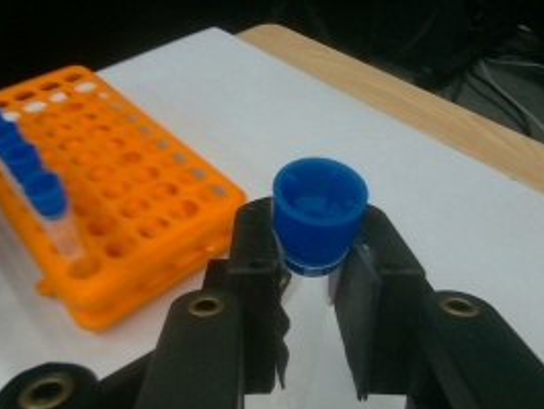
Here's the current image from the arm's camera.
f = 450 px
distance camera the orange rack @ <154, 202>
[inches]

Depth: 11in.

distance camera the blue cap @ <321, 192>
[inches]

Depth: 3in.

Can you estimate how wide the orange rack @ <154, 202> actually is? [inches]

That'd be about 5in.

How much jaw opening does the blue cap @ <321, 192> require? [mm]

roughly 13mm

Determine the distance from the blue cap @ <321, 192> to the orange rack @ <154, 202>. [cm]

Estimated: 22cm.

